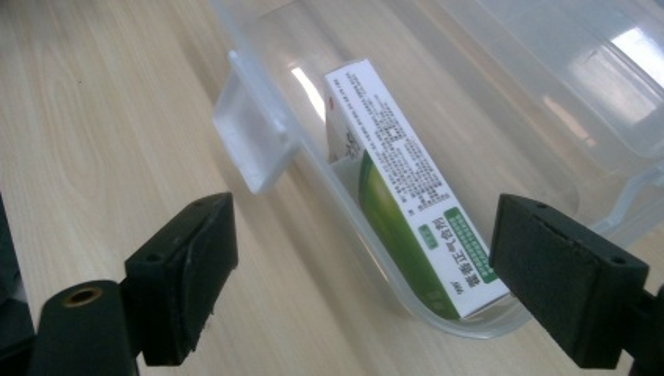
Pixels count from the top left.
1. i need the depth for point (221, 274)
8.9 centimeters.
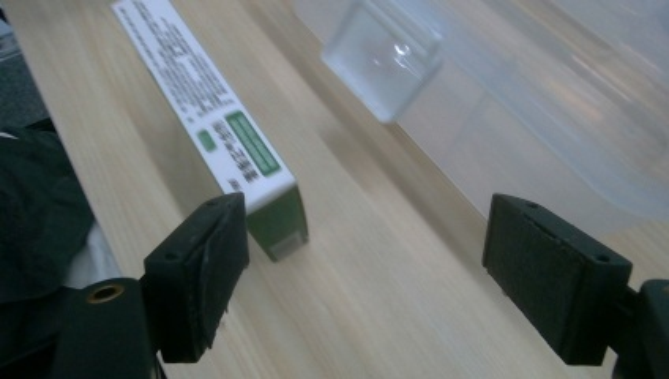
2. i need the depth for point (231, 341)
20.0 centimeters.
